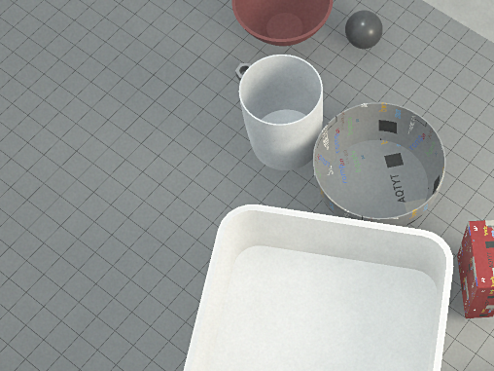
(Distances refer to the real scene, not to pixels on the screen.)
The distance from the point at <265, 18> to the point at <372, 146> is 20.9 cm.
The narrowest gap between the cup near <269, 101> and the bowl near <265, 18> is 5.2 cm.
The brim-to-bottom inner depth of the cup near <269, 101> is 9.6 cm.
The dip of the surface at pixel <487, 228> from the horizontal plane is 0°.
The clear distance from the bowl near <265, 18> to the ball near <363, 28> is 2.4 cm.
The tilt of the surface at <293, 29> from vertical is 90°.
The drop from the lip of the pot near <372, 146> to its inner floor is 5.5 cm.
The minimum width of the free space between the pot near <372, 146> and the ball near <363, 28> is 10.3 cm.
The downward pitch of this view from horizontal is 62°.
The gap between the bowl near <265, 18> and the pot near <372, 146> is 10.7 cm.
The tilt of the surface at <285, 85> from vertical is 2°.
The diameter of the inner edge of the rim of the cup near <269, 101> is 8.0 cm.
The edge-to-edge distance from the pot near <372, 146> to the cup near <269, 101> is 0.6 cm.
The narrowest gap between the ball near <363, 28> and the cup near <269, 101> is 9.6 cm.
